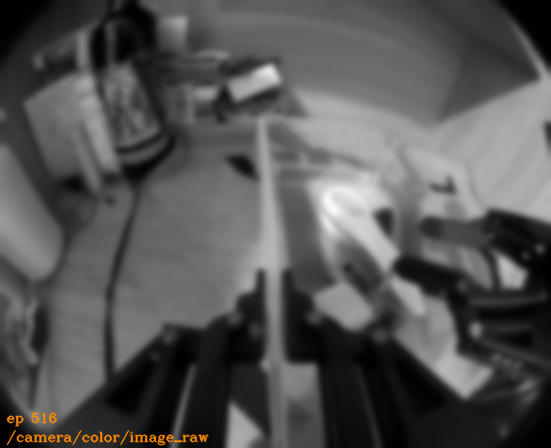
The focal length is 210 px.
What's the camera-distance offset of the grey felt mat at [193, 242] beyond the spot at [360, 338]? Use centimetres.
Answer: It's 11.5 centimeters deeper.
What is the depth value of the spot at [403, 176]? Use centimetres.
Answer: Looks like 19.8 centimeters.
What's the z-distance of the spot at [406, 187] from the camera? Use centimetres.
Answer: Depth: 19.5 centimeters.
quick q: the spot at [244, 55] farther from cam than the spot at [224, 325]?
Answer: yes
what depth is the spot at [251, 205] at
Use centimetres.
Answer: 21.3 centimeters.
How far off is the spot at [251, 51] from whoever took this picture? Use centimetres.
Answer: About 25.8 centimeters from the camera.
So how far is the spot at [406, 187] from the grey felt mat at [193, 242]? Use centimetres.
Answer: About 22.4 centimeters.
